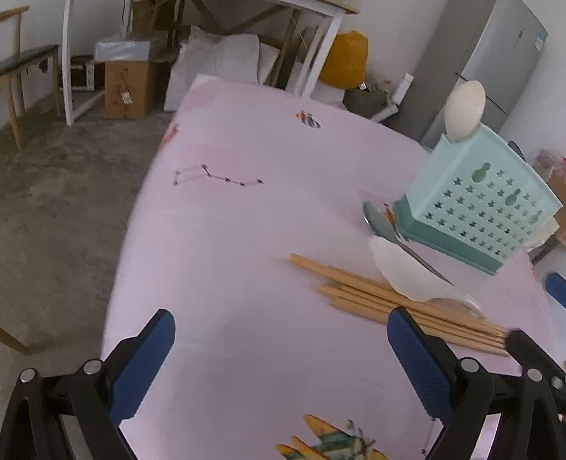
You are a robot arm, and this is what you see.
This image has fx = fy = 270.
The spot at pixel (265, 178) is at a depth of 10.1 inches.
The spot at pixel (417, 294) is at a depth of 8.3 inches.
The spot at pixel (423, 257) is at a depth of 10.0 inches.
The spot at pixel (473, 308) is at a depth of 8.7 inches.
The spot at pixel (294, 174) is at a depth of 10.9 inches.
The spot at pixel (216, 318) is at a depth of 5.9 inches.
